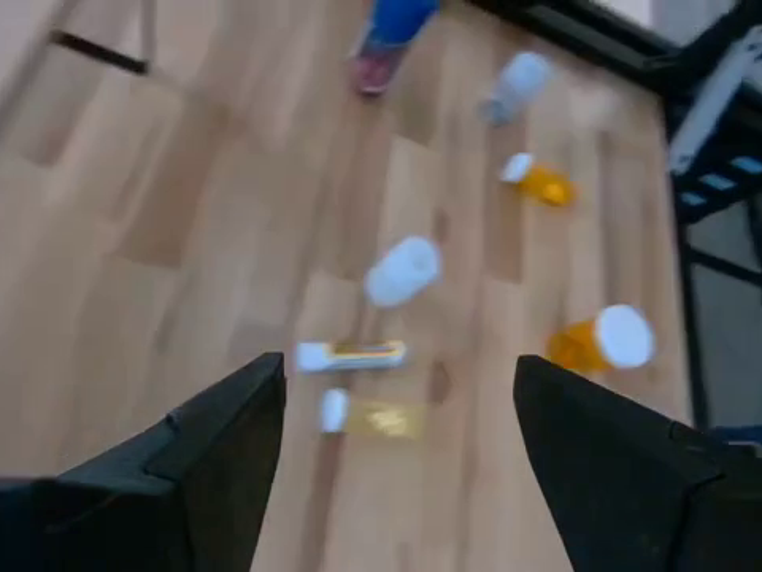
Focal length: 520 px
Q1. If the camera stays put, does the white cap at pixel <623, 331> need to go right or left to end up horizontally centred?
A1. Left

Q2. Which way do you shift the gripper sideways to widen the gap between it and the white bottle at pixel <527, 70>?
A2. Left

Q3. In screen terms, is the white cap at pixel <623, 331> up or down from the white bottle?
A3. Down

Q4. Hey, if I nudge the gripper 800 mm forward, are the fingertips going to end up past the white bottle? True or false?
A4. True

